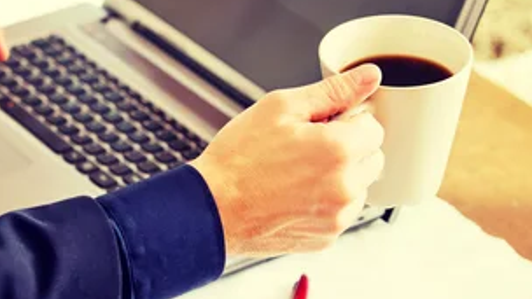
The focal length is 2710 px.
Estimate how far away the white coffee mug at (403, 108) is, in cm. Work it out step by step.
Opposite edges: (395, 15), (395, 209)
Actual size ≈ 12.0 cm
Size in the image = 209 - 15 = 194 px
Depth = focal length * actual size / size in the image = 2710 * 12.0 / 194 = 167.6 cm
